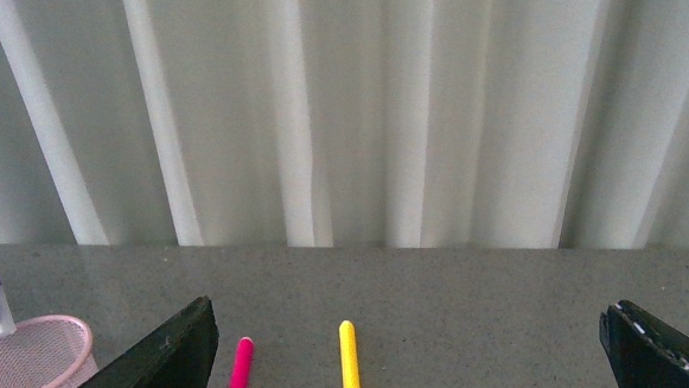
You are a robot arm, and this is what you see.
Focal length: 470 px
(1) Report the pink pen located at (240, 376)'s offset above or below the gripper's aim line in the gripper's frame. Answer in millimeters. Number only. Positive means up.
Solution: -284
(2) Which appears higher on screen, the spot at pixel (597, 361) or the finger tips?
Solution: the finger tips
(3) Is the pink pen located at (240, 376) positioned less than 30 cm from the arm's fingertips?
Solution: no
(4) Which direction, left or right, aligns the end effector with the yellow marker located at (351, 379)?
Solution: left
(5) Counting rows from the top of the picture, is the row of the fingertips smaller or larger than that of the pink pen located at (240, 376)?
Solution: smaller
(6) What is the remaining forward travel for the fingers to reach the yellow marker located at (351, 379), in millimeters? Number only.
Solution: 220
